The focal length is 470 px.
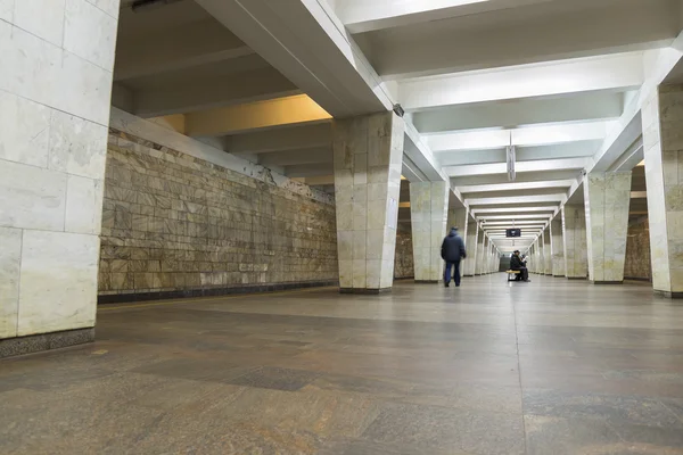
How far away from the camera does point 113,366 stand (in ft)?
11.1

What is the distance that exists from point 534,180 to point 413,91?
1235cm

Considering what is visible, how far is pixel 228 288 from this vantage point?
15695 mm

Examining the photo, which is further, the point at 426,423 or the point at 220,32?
the point at 220,32

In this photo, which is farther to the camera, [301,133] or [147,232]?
[301,133]

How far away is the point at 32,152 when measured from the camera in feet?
12.7

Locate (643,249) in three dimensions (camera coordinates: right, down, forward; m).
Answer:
(19.46, 1.43, 30.19)

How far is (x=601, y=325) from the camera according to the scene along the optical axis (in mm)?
5750

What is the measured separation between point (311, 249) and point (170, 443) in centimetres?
2018

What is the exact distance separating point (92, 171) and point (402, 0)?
21.1ft

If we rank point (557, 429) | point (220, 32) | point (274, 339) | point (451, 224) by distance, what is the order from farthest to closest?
point (451, 224) → point (220, 32) → point (274, 339) → point (557, 429)

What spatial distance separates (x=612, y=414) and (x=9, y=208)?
14.2ft

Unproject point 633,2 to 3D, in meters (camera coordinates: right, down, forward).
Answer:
(5.54, -4.27, 8.90)

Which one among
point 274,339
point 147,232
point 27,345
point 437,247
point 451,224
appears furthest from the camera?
point 451,224

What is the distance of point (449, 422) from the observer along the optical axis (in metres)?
2.21

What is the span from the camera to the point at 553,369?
3350 mm

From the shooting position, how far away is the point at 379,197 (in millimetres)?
12438

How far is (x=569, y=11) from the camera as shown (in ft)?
30.1

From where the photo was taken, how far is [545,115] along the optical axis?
13.8 meters

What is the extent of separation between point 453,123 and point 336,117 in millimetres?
4182

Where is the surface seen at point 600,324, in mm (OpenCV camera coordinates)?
(3239, 1217, 5863)

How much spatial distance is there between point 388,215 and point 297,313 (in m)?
6.01

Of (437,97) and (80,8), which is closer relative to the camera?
(80,8)
